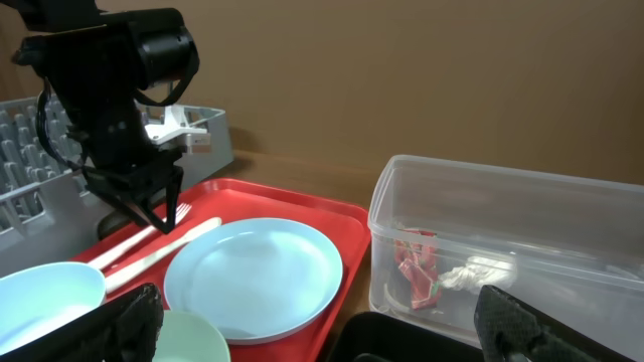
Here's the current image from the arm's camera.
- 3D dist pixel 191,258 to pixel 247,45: 42.6 centimeters
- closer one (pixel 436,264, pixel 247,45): pixel 436,264
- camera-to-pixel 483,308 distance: 9.1 centimeters
